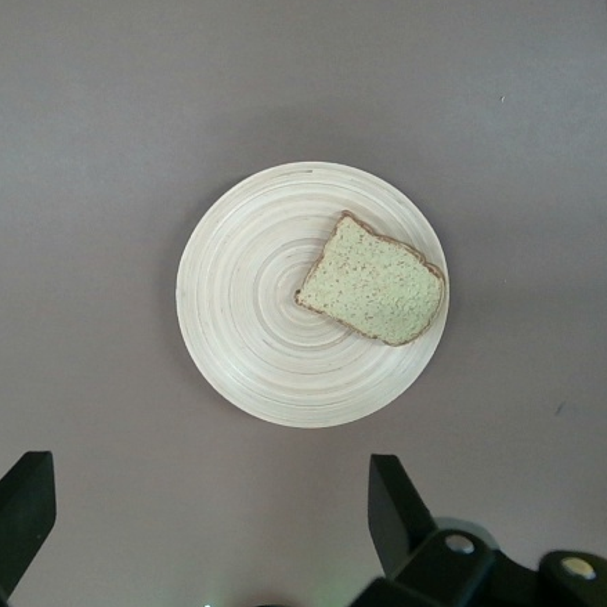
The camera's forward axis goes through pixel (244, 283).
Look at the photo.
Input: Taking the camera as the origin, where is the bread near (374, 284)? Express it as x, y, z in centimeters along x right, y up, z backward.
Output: (14.3, 0.0, -59.4)
